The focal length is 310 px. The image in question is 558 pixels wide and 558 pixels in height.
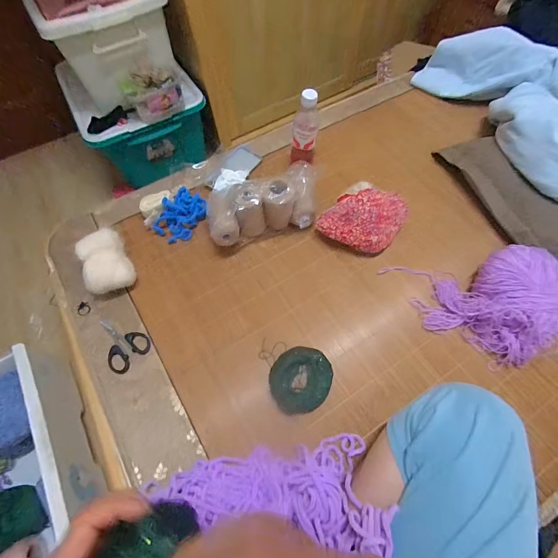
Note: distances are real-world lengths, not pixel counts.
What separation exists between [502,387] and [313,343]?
0.329 meters

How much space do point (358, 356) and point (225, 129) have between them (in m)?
1.266

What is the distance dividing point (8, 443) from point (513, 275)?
128.6 centimetres

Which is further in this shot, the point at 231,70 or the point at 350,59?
the point at 350,59

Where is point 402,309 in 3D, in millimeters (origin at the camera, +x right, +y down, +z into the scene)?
(241, 60, 604)

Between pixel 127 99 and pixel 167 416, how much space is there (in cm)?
116.2

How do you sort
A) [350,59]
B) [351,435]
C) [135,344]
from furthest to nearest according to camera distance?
[350,59]
[135,344]
[351,435]

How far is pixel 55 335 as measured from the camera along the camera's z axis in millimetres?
859

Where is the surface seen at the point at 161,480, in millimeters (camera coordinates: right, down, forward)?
(-182, 312, 479)

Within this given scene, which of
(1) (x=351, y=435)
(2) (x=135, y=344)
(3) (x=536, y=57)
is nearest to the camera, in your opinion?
(1) (x=351, y=435)

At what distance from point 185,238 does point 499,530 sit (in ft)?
2.169

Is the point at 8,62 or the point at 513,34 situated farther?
the point at 8,62

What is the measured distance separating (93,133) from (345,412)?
1.311 m

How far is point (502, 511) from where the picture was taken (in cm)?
32.4

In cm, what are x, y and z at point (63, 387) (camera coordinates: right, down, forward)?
(-60.0, 30.3, 86.2)

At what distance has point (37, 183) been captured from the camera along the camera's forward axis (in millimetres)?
1518

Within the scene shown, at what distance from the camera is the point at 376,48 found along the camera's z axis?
1.389 metres

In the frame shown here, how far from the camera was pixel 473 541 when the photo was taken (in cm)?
31.6

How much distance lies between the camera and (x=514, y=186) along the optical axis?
0.665 metres

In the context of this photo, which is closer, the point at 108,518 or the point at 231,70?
the point at 108,518

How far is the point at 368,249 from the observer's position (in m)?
0.617

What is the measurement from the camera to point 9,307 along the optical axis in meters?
1.322

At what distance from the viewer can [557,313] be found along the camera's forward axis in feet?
1.648
